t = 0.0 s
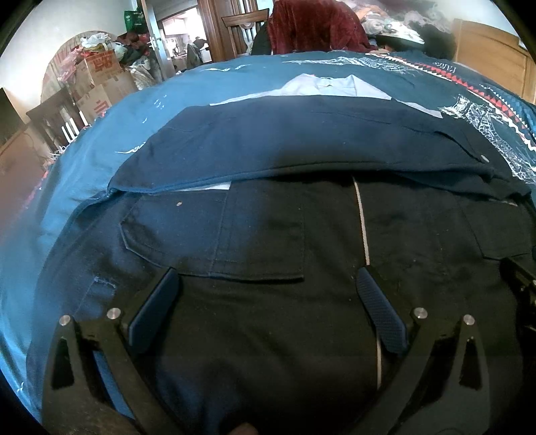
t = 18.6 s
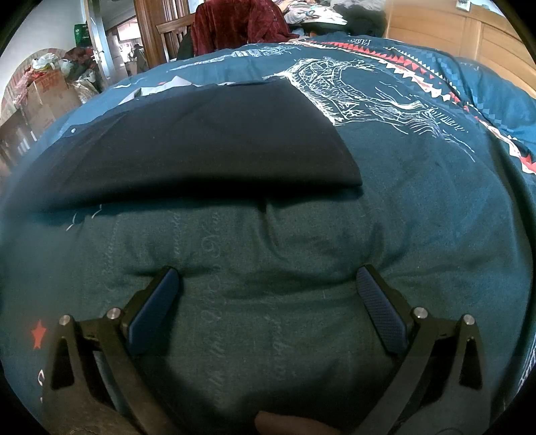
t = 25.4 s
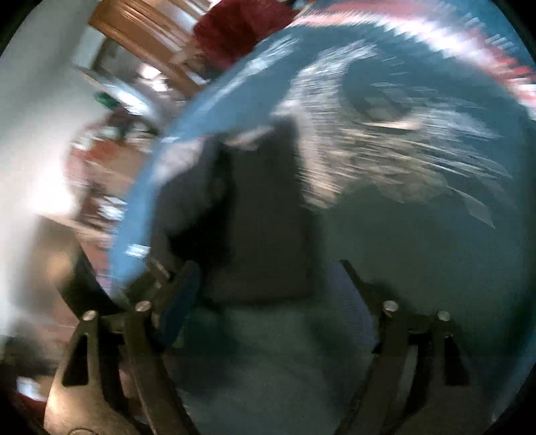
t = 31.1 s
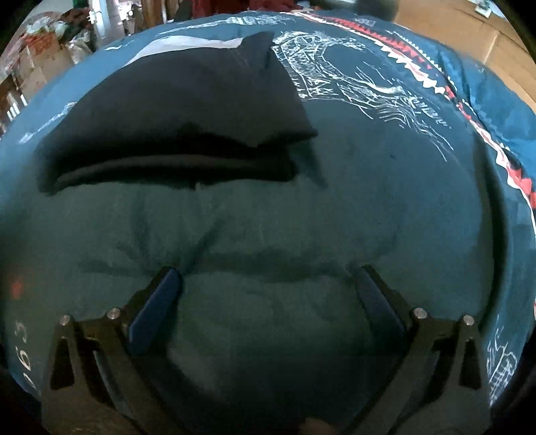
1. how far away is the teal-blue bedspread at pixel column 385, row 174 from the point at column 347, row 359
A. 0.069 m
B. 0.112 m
B.
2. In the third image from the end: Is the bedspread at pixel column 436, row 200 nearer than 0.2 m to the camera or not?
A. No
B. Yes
B.
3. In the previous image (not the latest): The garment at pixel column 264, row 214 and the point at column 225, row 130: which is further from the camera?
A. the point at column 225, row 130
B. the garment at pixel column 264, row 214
A.
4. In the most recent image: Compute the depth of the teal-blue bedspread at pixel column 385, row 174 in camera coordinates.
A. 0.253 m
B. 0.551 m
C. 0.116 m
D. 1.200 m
C.
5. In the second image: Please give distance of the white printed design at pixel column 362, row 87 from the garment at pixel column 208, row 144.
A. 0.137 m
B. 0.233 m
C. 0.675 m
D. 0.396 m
B.
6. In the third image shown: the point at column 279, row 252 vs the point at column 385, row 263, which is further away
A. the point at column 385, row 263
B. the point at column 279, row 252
B.
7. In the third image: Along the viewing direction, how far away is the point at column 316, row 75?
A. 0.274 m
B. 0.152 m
A.
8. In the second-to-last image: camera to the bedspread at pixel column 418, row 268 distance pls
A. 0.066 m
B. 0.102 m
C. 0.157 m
B.
